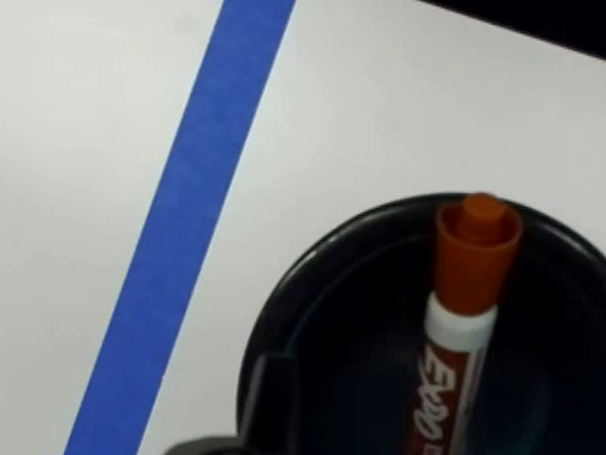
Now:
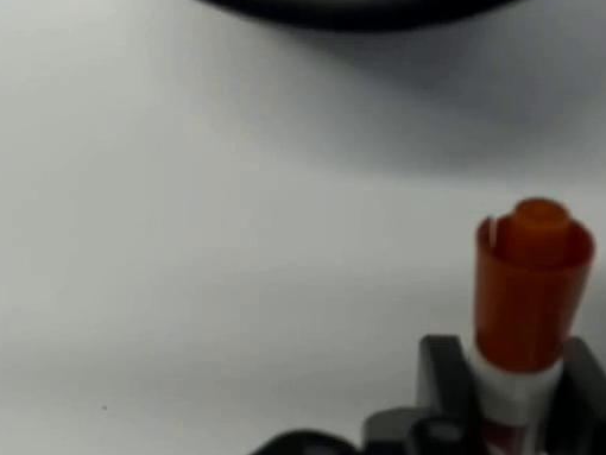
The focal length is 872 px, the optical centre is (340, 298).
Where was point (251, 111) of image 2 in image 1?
out of view
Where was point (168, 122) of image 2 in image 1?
out of view
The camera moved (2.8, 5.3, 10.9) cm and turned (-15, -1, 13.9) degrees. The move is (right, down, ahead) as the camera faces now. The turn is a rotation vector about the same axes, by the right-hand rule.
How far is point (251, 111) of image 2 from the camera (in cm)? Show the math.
Match in image 1: out of view, so can't triangulate
Depth ≈ 20.1 cm
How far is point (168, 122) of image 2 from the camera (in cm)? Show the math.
Match in image 1: out of view, so can't triangulate
Depth ≈ 20.1 cm
